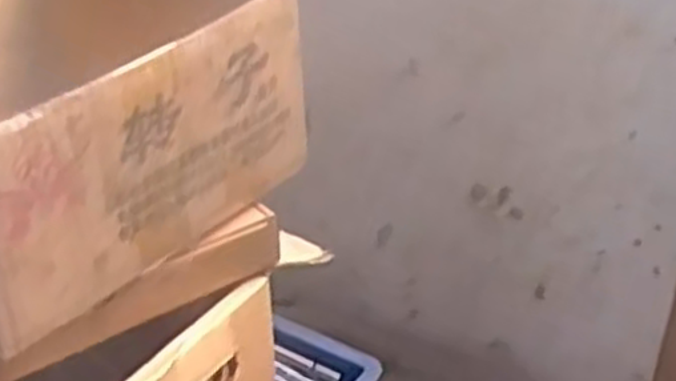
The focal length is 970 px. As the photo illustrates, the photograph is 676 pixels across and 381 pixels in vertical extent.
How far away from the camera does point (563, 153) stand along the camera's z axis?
3.609ft

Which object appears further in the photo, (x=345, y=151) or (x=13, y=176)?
(x=345, y=151)

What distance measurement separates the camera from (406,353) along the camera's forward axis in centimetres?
130.7

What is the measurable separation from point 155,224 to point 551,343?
72.4 cm

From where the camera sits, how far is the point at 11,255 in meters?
0.507

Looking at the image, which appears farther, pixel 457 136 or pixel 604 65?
pixel 457 136

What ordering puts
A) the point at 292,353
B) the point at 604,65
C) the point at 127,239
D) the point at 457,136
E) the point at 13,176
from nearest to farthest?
the point at 13,176, the point at 127,239, the point at 292,353, the point at 604,65, the point at 457,136

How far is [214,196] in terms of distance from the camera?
636 millimetres

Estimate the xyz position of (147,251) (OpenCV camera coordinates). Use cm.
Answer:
(-12.0, 3.8, 60.4)

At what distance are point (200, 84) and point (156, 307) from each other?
152 mm

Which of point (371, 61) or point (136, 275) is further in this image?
point (371, 61)

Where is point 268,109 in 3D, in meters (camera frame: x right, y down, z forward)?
(-0.047, -0.053, 0.649)

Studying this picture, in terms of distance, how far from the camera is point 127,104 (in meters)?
0.540

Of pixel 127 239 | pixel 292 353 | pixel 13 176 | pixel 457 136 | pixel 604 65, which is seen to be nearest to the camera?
pixel 13 176

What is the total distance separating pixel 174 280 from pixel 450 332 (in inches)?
27.36

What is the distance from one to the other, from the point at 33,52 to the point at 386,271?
0.608 meters

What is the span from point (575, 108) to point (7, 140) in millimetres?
717

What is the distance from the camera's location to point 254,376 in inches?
27.73

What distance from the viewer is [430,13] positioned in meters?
1.083

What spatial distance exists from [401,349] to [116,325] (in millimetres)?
744

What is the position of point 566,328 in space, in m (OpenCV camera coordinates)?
(0.272, 0.166, 1.181)

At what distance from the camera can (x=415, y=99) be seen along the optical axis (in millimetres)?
1141

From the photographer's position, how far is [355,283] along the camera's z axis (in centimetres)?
128.9
